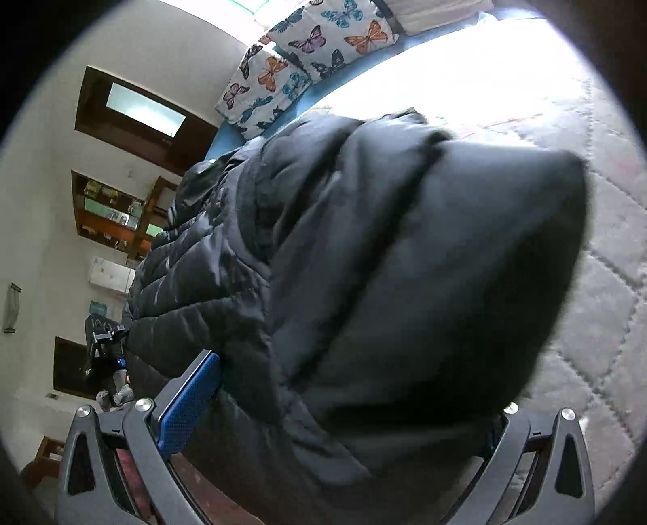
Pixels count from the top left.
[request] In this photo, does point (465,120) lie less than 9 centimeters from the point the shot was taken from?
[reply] no
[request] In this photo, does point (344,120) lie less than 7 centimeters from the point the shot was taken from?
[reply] no
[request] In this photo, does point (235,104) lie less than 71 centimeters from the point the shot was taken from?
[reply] no
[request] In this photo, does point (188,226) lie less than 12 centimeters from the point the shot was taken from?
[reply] no
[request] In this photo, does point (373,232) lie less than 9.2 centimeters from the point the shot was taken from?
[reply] yes
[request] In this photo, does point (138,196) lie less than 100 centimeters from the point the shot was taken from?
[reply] no
